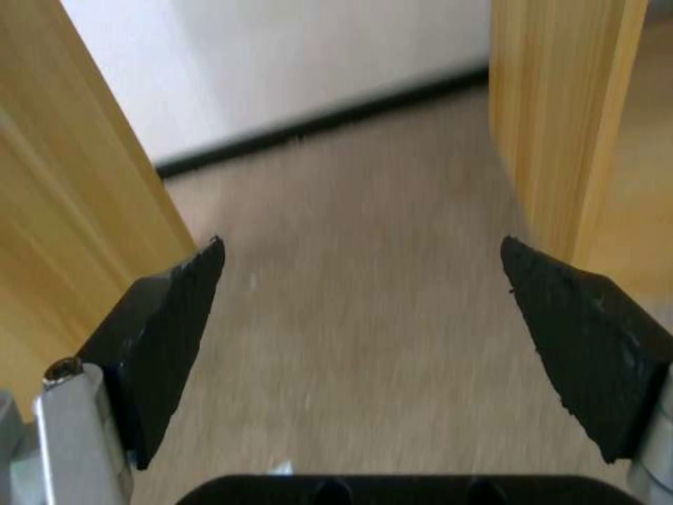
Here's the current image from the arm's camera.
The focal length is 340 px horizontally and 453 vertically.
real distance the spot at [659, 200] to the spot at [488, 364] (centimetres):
23.5
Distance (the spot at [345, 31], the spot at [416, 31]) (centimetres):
15.5
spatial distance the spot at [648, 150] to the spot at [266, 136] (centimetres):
74.7
